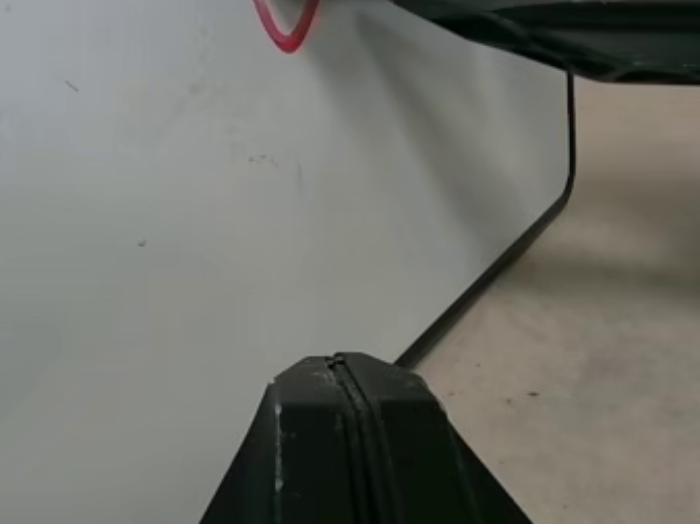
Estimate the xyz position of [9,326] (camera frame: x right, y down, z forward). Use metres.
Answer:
(-0.041, 0.008, 0.095)

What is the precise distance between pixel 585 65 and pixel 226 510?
0.14 m

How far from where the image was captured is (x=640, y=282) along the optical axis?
23.1 cm

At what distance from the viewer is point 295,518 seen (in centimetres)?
6.2

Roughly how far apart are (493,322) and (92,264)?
0.420ft

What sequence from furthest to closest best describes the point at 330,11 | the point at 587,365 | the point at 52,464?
the point at 587,365 → the point at 330,11 → the point at 52,464

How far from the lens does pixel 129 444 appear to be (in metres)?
0.11

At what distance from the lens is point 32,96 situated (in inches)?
3.85

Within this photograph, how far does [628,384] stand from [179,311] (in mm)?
115

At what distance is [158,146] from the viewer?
0.12m

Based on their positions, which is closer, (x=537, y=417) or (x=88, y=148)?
(x=88, y=148)

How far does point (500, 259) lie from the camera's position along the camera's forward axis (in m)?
0.24

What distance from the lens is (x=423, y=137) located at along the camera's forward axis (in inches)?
7.45

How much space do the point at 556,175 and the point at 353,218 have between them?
129 millimetres

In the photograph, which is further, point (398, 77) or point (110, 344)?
point (398, 77)

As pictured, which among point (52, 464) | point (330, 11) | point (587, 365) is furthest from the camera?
point (587, 365)

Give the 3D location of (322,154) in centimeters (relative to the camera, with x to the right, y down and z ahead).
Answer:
(-0.5, -2.0, 15.3)

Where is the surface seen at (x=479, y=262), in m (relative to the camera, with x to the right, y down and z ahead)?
(0.034, 0.000, 0.227)

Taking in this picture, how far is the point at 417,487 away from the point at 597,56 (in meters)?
0.13

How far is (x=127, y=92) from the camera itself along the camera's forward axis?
111 mm

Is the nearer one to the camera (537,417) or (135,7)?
(135,7)

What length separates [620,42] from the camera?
0.17 meters
